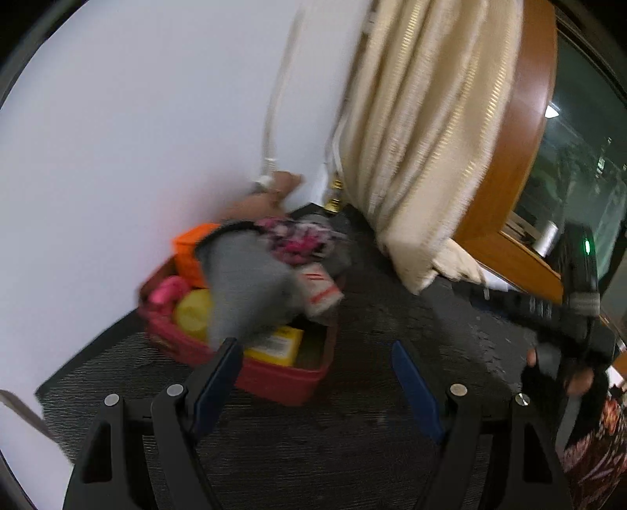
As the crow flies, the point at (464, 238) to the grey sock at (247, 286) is 58.4 cm.
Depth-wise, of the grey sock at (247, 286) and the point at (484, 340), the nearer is the grey sock at (247, 286).
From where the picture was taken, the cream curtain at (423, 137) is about 33.9 cm away.
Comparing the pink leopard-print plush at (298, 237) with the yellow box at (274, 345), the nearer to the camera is the yellow box.
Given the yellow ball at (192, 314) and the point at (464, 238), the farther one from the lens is the point at (464, 238).
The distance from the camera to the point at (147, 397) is 14.5 cm.
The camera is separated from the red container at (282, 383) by 16.4 cm.
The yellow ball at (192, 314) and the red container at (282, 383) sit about 9.1 cm from each other.
